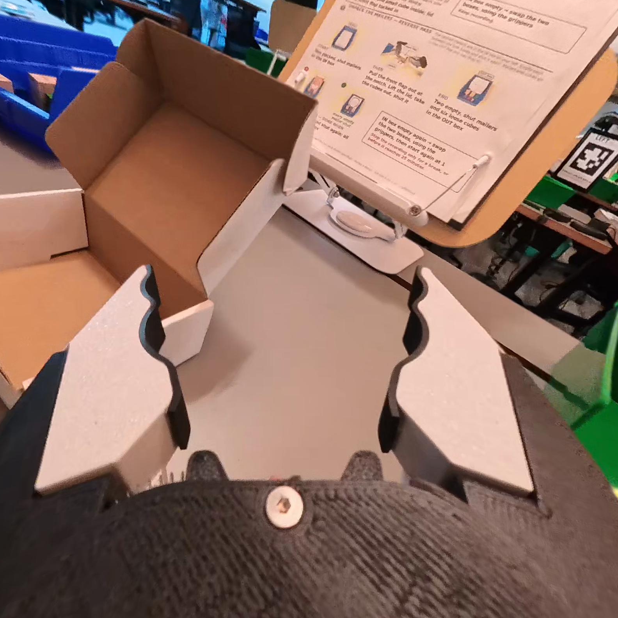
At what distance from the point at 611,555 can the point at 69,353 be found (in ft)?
0.37

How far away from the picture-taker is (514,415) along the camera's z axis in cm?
7.3

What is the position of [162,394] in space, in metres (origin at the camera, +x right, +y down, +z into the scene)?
(-0.034, 0.019, 0.071)

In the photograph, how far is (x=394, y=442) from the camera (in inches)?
3.04

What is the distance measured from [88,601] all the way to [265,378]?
20.0cm

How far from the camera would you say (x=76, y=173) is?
0.22 m

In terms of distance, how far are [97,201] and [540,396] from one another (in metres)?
0.28

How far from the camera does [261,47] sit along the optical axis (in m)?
3.81

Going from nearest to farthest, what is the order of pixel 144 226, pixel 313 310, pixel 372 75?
pixel 144 226 < pixel 313 310 < pixel 372 75

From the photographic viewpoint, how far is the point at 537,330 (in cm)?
48.4

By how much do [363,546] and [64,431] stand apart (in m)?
0.06

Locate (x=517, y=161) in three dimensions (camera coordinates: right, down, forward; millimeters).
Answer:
(210, -152, 329)

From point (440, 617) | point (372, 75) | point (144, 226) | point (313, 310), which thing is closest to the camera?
point (440, 617)

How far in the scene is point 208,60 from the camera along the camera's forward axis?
18.1 cm

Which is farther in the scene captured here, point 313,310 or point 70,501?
point 313,310

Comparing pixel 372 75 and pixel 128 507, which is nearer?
pixel 128 507

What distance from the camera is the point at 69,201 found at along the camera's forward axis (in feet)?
0.74

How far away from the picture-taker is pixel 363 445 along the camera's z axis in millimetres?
233

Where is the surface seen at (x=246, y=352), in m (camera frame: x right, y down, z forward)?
(-0.051, 0.033, 0.250)

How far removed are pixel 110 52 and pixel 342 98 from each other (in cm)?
45.1

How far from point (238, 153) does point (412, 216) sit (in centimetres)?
20.7

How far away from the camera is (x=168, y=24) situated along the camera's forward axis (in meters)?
2.69

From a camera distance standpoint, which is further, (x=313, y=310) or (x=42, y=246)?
(x=313, y=310)
